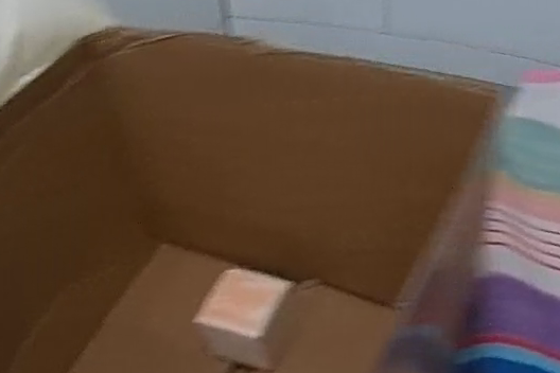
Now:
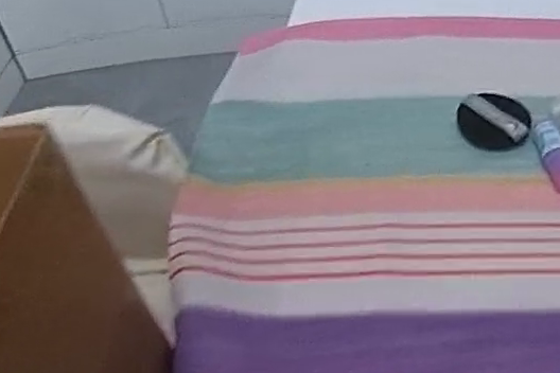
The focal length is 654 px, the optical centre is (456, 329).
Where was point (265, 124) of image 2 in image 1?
[558, 147]
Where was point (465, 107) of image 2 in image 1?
out of view
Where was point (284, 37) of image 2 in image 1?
out of view
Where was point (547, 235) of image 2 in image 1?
out of view
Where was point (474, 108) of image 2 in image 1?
out of view
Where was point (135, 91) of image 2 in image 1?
hidden
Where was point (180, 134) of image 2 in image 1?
hidden
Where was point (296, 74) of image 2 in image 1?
out of view
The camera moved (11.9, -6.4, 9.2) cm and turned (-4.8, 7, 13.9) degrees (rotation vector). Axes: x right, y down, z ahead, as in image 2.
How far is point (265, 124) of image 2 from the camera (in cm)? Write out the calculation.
Match in image 1: (558, 147)
Lens distortion: too large to triangulate
Depth by eye ≈ 45.9 cm
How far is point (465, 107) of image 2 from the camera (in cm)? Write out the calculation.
Match in image 1: out of view, so can't triangulate
Depth by eye ≈ 45.2 cm
